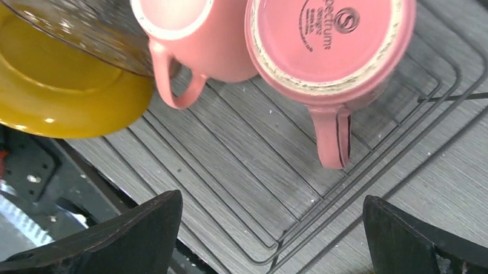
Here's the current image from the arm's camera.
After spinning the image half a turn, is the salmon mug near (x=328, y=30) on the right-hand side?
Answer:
no
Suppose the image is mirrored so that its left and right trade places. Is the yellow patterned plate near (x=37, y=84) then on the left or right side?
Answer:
right
